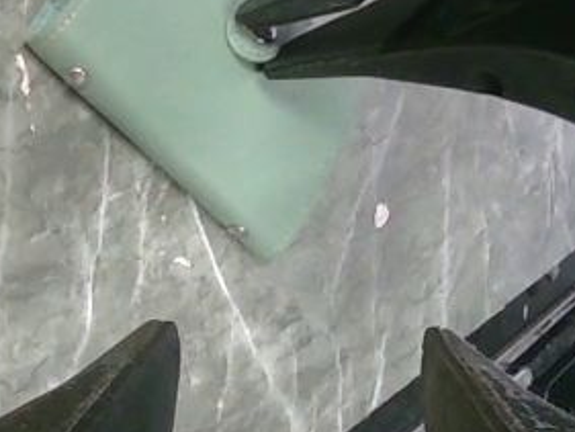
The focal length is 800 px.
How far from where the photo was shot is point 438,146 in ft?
1.17

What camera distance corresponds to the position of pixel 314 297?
29.7 centimetres

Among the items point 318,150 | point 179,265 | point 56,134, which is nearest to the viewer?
point 56,134

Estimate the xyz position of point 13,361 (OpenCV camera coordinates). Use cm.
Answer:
(-7.2, 3.9, 21.2)

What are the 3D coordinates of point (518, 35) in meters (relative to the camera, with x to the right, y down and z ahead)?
(0.055, -0.043, 0.191)

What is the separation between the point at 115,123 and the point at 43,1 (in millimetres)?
38

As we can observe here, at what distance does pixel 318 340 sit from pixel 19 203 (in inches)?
4.96

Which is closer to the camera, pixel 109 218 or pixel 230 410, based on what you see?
pixel 109 218

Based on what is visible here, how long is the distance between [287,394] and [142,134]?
0.11 metres

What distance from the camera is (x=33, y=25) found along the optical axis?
8.66 inches

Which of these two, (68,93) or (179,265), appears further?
(179,265)

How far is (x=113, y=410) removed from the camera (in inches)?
4.14

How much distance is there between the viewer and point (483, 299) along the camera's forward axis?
0.38 m

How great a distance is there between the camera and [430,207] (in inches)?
13.86

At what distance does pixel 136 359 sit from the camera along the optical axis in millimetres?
124

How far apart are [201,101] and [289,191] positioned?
0.157ft

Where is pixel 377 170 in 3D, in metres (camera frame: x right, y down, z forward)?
(0.037, -0.018, 0.325)

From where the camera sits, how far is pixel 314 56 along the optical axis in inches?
9.48

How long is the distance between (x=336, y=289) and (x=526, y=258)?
0.493 ft

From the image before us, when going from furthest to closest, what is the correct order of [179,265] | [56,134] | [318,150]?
[318,150], [179,265], [56,134]

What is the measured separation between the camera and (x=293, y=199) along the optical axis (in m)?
0.28

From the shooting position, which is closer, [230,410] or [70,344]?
[70,344]

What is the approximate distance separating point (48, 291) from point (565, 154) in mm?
324
